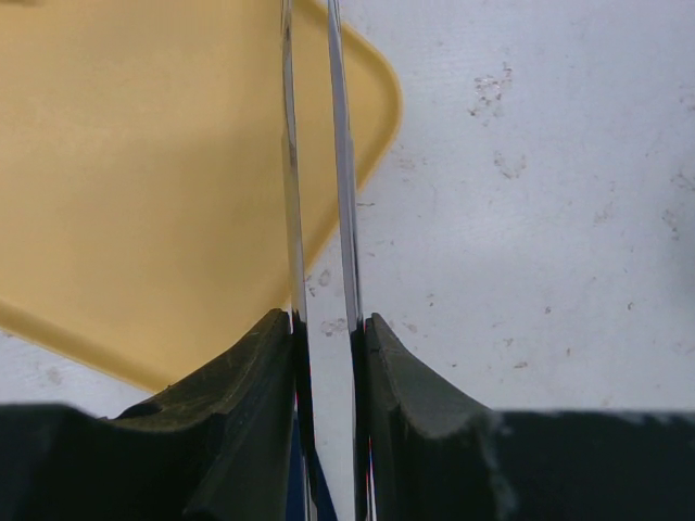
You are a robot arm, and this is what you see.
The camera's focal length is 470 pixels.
| the point at x=45, y=315 distance to camera | 9.5 inches. |
| camera-to-point at x=204, y=304 distance | 10.4 inches. |
| real distance the point at x=186, y=77 to the point at x=177, y=339 | 5.5 inches. |
| the point at x=186, y=77 z distance from camera | 9.3 inches. |
| viewer distance to the point at x=687, y=52 | 12.9 inches. |
| depth reading for the point at x=558, y=22 | 11.5 inches. |
